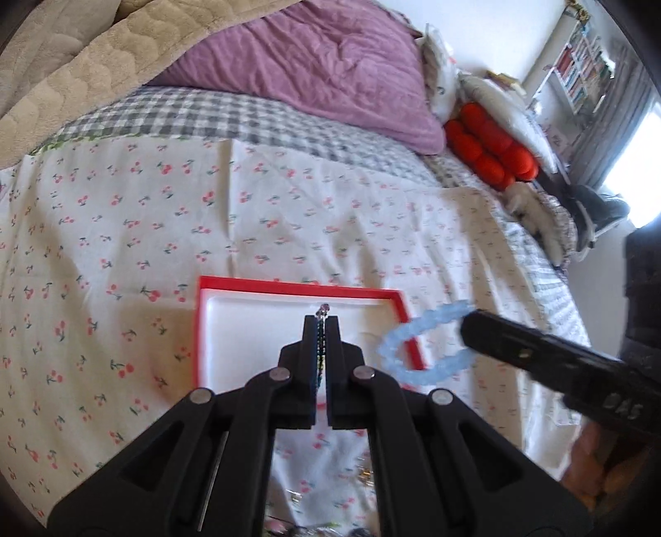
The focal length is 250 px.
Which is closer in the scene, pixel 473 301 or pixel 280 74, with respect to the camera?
pixel 473 301

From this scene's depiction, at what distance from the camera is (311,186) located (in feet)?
1.039

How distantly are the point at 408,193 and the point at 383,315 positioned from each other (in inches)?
10.22

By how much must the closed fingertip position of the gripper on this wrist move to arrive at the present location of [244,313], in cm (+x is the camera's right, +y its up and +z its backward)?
(-5.4, -0.4, -4.6)

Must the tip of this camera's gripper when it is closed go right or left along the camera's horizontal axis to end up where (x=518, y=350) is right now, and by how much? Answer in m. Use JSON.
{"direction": "right", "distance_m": 0.089}

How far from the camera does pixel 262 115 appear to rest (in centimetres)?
35.1

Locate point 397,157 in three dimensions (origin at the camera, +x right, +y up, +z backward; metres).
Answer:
(0.162, 0.214, -0.481)

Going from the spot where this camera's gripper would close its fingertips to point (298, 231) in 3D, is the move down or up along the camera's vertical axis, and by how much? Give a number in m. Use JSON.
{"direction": "up", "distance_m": 0.067}

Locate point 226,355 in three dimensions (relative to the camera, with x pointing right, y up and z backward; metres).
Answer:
(-0.062, -0.063, -0.153)

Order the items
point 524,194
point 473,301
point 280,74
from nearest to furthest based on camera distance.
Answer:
point 473,301 → point 280,74 → point 524,194

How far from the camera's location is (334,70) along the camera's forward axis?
453mm

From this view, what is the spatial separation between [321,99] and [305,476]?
0.606m

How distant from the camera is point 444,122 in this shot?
70.5cm

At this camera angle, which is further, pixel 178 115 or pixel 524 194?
pixel 524 194

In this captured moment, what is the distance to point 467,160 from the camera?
720mm

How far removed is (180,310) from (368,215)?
27.0cm

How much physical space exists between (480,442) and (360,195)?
342mm

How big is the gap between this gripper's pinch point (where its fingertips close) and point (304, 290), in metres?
0.067

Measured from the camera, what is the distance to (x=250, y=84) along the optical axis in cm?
39.2

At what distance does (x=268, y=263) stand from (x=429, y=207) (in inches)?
12.24

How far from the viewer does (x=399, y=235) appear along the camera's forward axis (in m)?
0.350

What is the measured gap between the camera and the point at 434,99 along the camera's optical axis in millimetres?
595

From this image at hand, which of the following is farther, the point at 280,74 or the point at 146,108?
the point at 280,74

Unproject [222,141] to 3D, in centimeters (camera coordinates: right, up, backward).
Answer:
(-11.8, 14.4, -26.8)

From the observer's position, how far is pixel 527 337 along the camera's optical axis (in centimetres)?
8.1

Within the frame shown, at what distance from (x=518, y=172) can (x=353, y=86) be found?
2.140ft

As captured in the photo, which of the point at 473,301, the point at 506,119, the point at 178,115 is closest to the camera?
the point at 178,115
